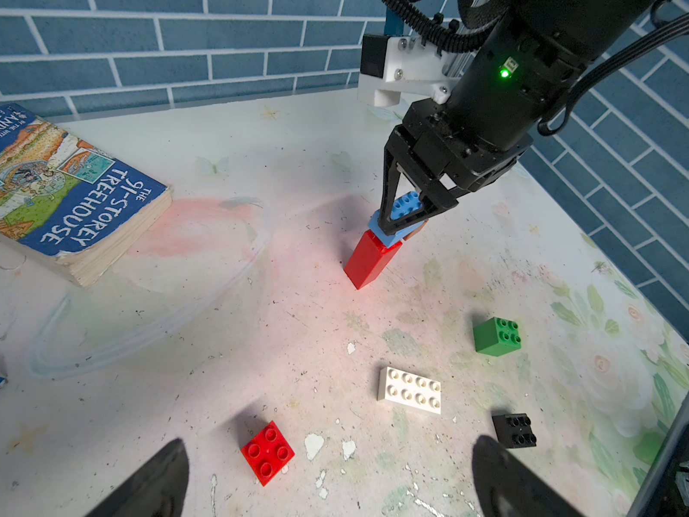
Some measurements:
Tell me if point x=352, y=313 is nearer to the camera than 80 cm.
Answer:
Yes
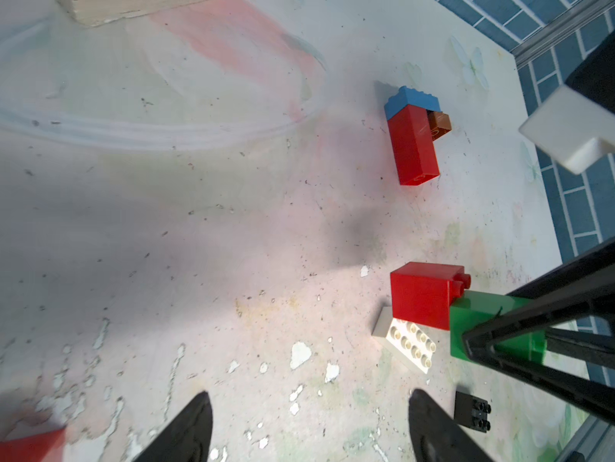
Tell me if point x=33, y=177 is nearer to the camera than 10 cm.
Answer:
No
